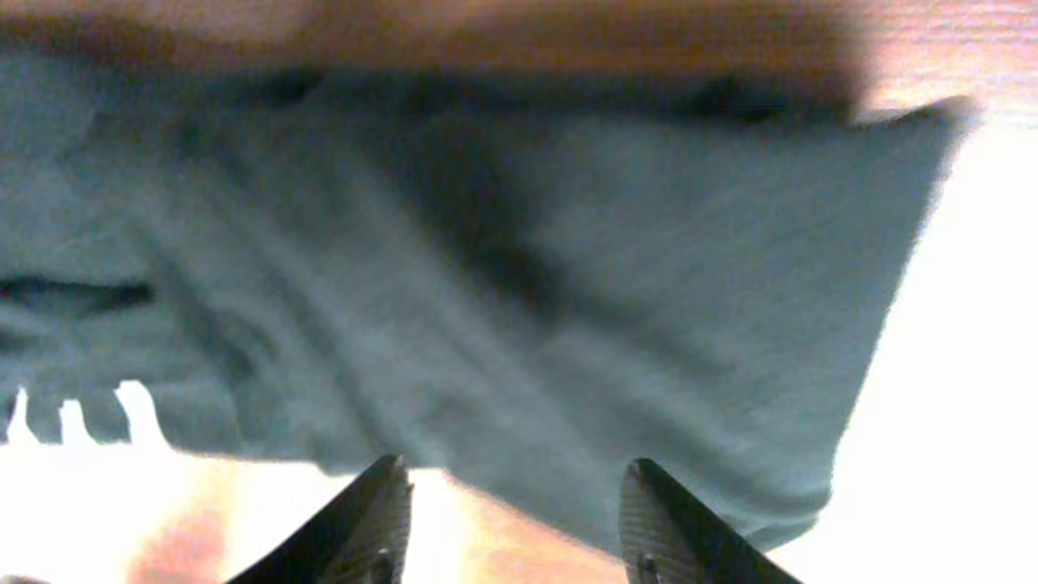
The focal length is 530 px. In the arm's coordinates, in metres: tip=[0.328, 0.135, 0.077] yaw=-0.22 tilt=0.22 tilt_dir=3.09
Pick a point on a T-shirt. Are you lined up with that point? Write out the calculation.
T-shirt: at (510, 278)
Going straight down, the gripper lands at: (571, 287)
Gap right in the image ≈ -0.020 m
Gap up in the image ≈ 0.002 m
Image right, in the arm's axes = (cos(yaw), sin(yaw)) = (cos(-0.22), sin(-0.22)) = (0.976, -0.218)
Image up, in the arm's axes = (-sin(yaw), cos(yaw)) = (0.218, 0.976)
Move = gap right × image right + gap up × image up = -0.020 × (0.976, -0.218) + 0.002 × (0.218, 0.976) = (-0.019, 0.006) m
Target = tip + move = (0.328, 0.135) + (-0.019, 0.006) = (0.309, 0.141) m
Distance to move = √((-0.019)² + 0.006²) = 0.01992 m
Lined up (within 0.02 m)? 0.01992 < 0.02, so yes
